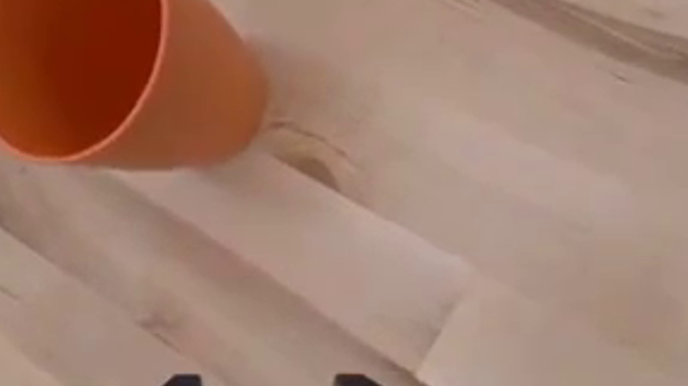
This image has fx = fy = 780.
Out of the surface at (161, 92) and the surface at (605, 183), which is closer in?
Pretty sure it's the surface at (161, 92).
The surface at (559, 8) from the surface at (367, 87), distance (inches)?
Approximately 2.8 in.
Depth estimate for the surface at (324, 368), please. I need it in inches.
It's roughly 12.0 in from the lens.
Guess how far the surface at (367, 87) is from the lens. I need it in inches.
Roughly 12.3 in from the viewpoint.
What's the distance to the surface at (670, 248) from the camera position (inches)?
10.9 in or so.
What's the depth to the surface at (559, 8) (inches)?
Its depth is about 11.6 in.
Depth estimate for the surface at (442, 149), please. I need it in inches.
Approximately 11.9 in.
